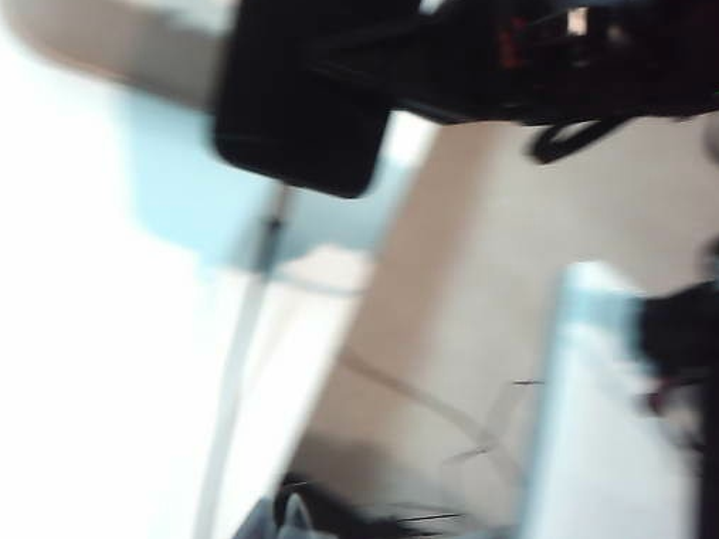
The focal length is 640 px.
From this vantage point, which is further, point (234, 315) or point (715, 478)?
point (715, 478)

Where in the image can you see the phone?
[302,64]

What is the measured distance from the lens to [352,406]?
1259 millimetres

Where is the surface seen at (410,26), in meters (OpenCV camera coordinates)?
(0.022, -0.104, 0.275)

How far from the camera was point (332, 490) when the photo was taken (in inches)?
45.68

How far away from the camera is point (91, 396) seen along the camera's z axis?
0.303m

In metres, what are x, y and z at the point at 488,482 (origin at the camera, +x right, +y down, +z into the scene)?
(0.270, 0.448, 1.366)

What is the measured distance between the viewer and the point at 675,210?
2300 millimetres

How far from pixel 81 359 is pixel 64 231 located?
6.7 cm

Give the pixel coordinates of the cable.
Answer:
(247, 322)

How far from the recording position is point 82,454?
0.959ft

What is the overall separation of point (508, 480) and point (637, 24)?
1279 millimetres

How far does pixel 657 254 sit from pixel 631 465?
5.927 ft

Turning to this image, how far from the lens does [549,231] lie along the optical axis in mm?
1855

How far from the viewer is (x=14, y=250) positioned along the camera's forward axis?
30.9cm

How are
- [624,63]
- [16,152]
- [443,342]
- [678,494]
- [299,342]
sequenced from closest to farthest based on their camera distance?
[624,63] → [16,152] → [299,342] → [678,494] → [443,342]

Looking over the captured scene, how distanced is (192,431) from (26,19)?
24.2 cm

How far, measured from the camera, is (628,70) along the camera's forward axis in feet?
0.885

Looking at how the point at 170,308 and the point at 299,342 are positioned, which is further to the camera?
the point at 299,342
